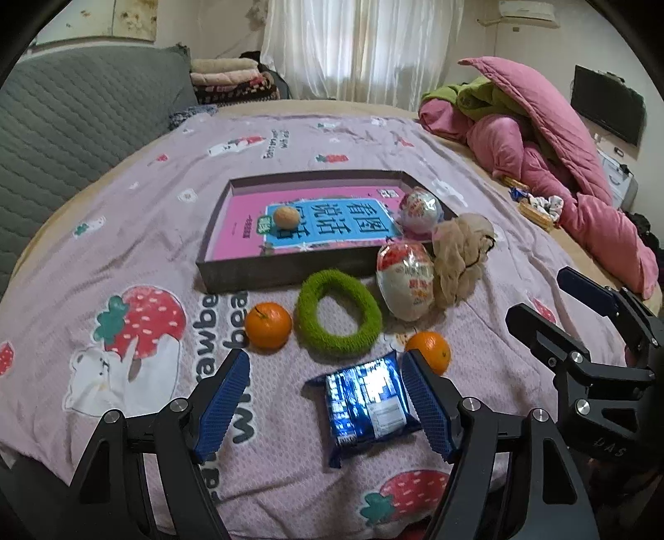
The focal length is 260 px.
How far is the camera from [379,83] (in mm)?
2115

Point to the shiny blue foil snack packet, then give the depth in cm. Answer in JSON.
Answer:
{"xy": [365, 408], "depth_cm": 14.4}

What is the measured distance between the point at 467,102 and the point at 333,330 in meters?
1.031

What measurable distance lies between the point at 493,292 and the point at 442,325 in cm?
8.6

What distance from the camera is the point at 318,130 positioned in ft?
2.227

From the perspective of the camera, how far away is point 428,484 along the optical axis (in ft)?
0.430

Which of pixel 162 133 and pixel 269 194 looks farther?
pixel 162 133

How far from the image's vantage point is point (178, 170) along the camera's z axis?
0.452 metres

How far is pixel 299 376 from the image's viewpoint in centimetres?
18.4

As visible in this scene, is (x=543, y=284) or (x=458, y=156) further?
(x=458, y=156)

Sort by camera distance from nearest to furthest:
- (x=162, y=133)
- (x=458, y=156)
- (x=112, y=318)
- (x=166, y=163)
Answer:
(x=112, y=318), (x=166, y=163), (x=458, y=156), (x=162, y=133)

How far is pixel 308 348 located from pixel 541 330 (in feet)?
0.543

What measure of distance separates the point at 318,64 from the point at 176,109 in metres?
1.718

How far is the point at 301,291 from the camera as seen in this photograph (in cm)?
21.8

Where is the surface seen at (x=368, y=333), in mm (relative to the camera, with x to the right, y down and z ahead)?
(31, 37, 194)

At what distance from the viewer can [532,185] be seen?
483 mm

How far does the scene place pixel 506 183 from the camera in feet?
1.775

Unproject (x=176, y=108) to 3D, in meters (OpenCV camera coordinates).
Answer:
(-0.868, -1.007, 1.007)

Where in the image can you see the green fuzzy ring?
(338,317)
